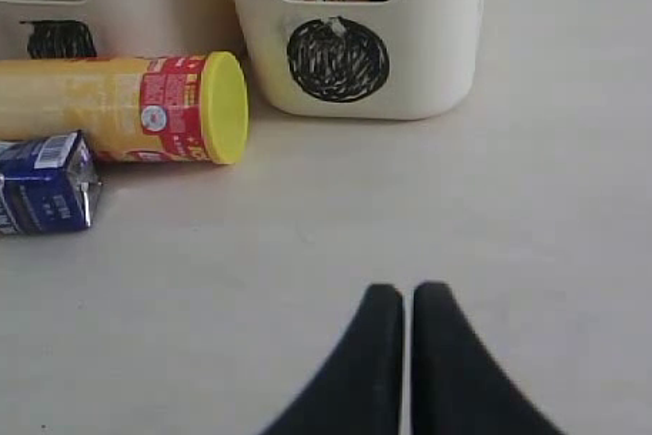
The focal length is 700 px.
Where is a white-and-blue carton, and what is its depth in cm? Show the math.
Position in the image: (26, 187)
Edges: (26, 142), (33, 234)
Size in pixels = sqrt((33 - 26)^2 + (234 - 142)^2) = 92 px
Physical size ≈ 5.2 cm
Distance = focal length * physical size / size in pixels = 700 * 5.2 / 92 = 39.6 cm
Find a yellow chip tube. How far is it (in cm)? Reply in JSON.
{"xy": [104, 106], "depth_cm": 42.1}
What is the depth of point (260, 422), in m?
0.302
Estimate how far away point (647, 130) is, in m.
0.465
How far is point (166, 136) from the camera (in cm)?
42.3
